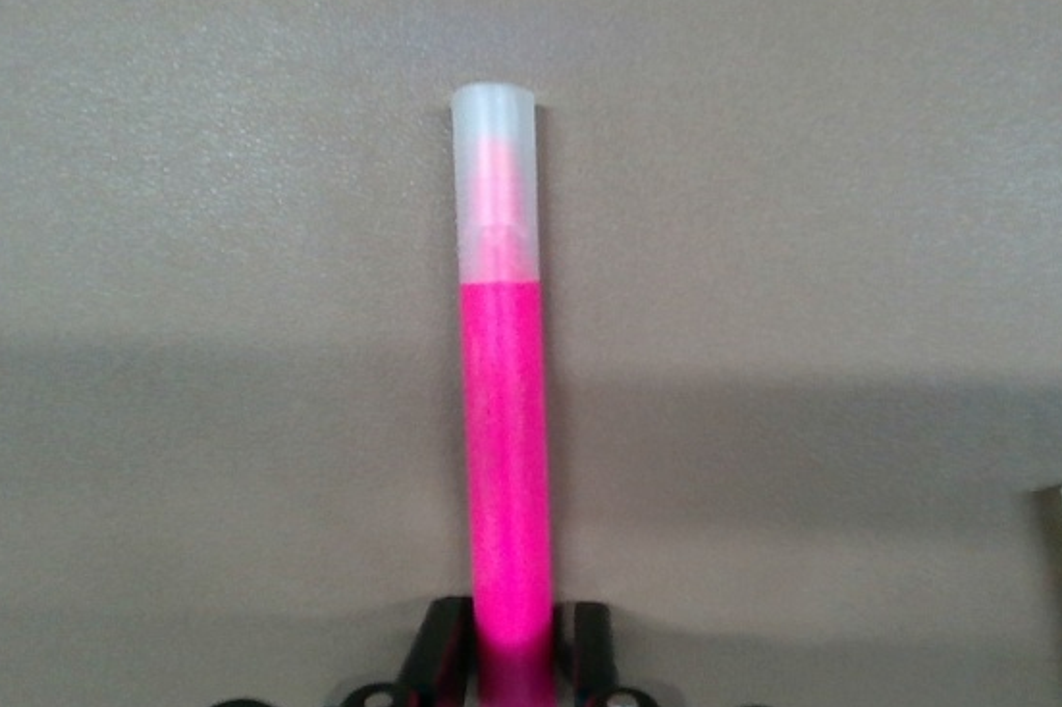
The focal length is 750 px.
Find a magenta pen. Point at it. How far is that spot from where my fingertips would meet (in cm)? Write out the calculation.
Where the fingertips would meet: pixel (520, 650), depth: about 16.4 cm
Magenta pen: pixel (494, 114), depth: about 13.3 cm
Ahead = object depth - fingertip depth = 13.3 - 16.4 = -3.1 cm
Right of the fingertips: about -0.3 cm
Down from the fingertips: about -10.7 cm
Straight-line distance = sqrt(ahead^2 + right^2 + down^2) = sqrt((-3.1)^2 + (-0.3)^2 + (-10.7)^2) = 11.1 cm
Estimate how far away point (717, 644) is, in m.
0.155
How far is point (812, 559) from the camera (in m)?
0.152
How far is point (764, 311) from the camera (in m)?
0.147
